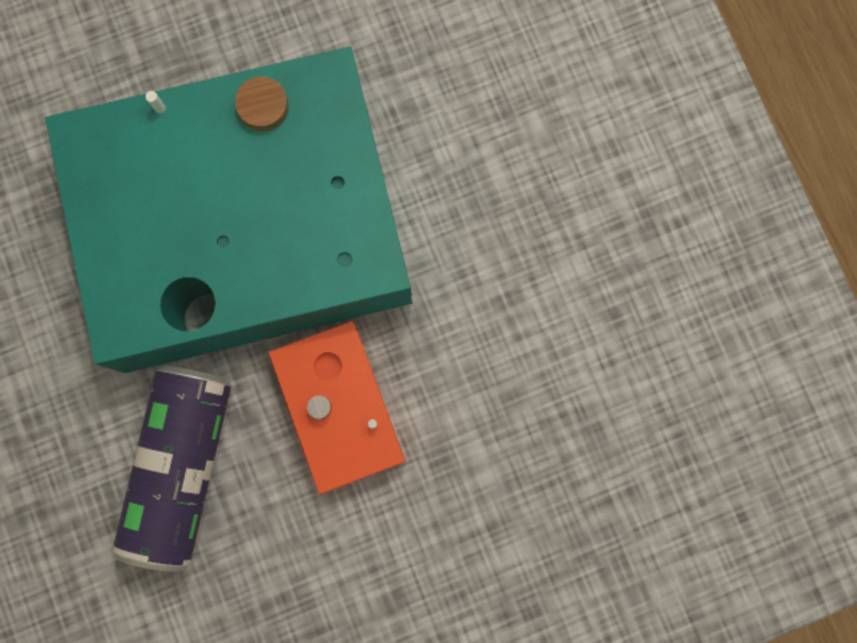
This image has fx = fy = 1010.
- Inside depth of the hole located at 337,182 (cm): 0.8
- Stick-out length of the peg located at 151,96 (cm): 2.3
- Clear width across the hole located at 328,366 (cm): 2.0
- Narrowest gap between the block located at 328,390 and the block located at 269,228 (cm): 0.6
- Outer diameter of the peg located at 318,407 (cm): 1.6
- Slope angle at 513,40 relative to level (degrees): 0
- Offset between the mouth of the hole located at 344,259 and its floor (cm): 0.4
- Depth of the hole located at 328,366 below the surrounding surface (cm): 0.8
